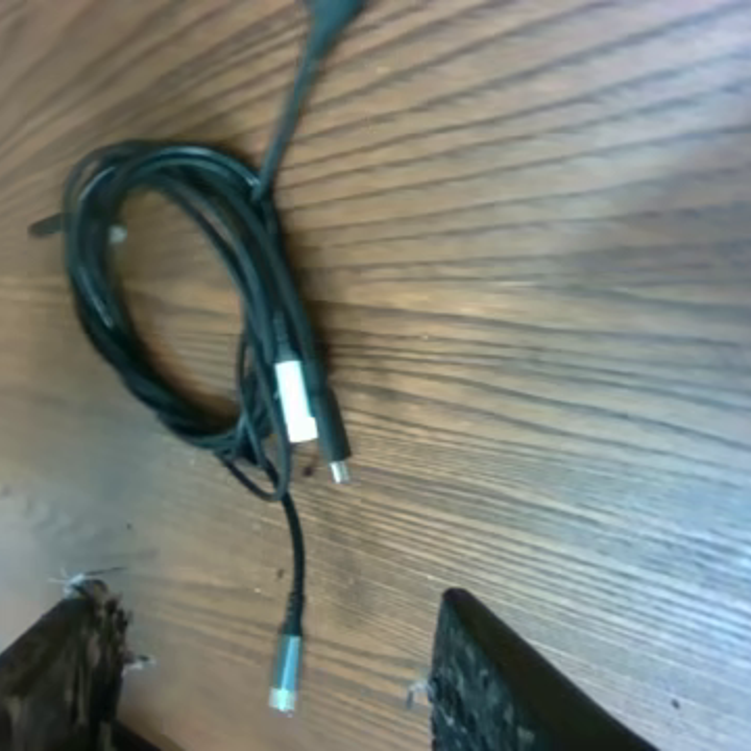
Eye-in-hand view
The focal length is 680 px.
<question>How should the TCP move, along its own three axes, to reach the silver-tipped plug near 291,643? Measure in millimeters. A rough figure will do. Don't use digits.</question>
<answer>Right: zero millimetres, then down: one hundred sixty-three millimetres, then forward: one hundred fifty-one millimetres.</answer>
